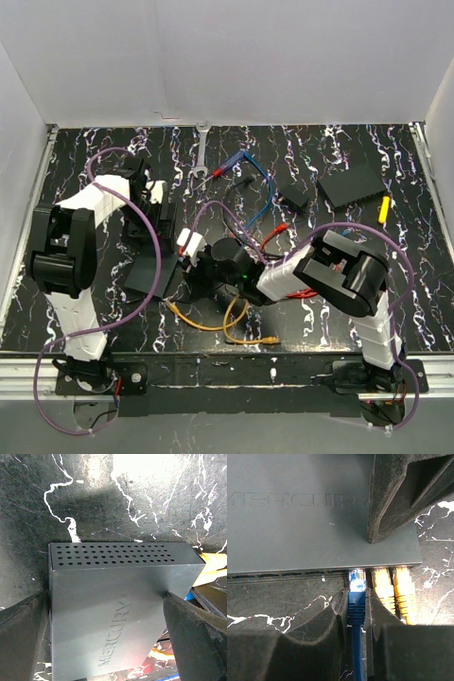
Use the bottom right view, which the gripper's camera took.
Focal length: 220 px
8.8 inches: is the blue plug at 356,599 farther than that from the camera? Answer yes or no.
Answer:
No.
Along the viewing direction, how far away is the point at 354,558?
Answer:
5.6 inches.
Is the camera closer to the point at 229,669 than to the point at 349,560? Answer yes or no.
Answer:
Yes.
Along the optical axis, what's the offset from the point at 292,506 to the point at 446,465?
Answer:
-2.6 inches.
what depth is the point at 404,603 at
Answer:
5.8 inches.
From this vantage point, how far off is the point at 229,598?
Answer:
6.0 inches.
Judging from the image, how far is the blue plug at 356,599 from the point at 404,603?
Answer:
1.4 inches.
